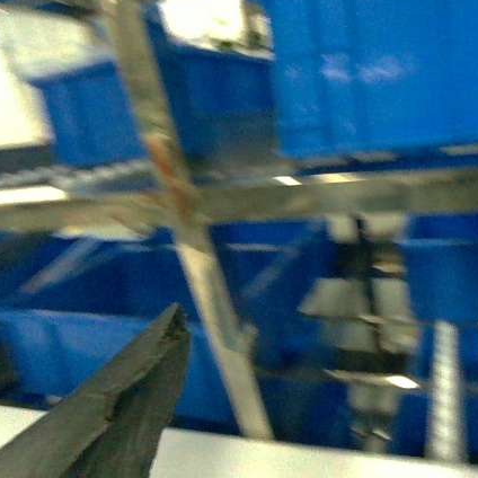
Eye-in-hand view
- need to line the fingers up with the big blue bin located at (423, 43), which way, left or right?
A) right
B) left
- A
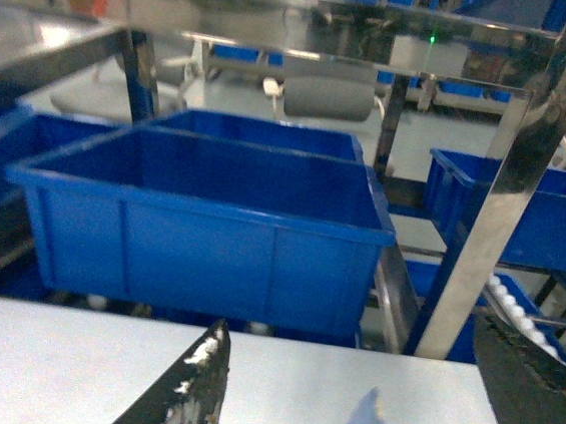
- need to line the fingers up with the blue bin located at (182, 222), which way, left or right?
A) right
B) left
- B
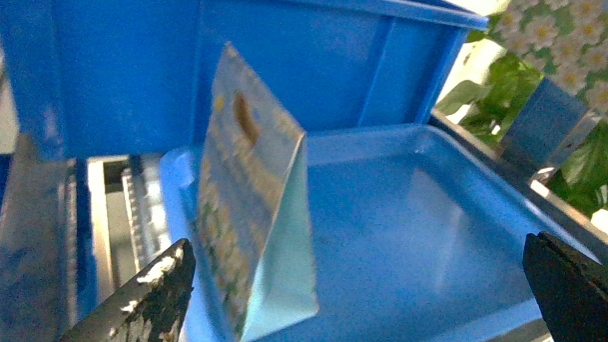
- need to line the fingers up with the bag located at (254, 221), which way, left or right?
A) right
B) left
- B
